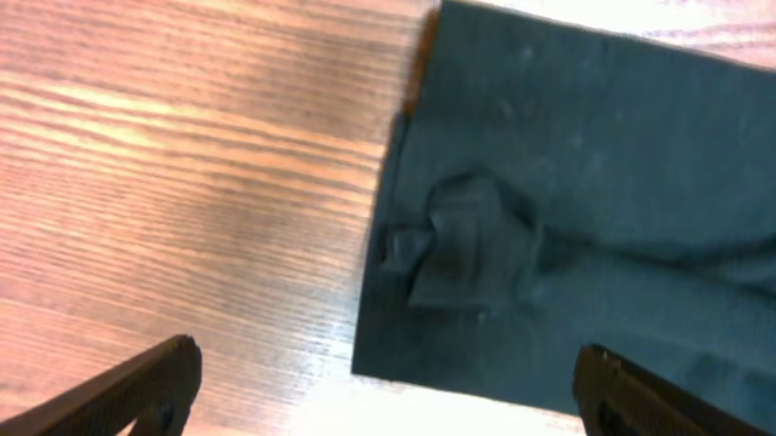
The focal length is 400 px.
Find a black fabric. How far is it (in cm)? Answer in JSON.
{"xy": [575, 224], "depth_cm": 16.1}
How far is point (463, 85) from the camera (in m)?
0.154
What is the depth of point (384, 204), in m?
0.172
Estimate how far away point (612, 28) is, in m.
0.154
